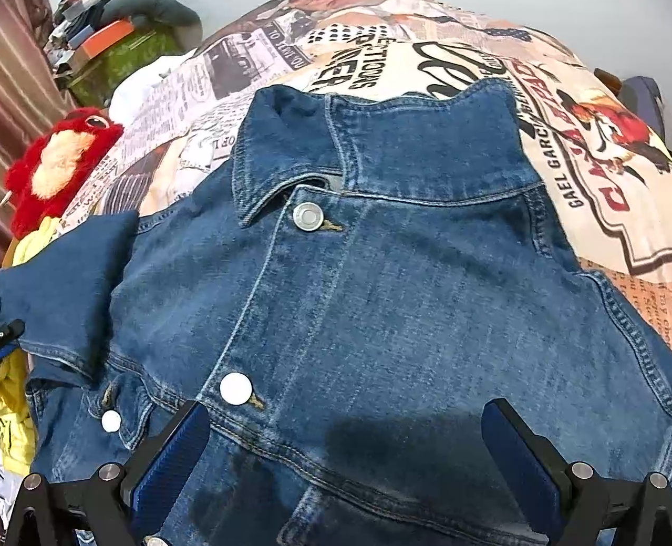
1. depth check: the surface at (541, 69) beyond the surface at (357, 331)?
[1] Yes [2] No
1
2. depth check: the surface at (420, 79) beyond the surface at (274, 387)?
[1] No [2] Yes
2
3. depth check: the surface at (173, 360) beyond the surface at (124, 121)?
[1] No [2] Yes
1
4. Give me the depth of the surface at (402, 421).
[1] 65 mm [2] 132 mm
2
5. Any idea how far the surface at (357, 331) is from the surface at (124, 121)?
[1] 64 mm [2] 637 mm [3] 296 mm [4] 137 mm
2
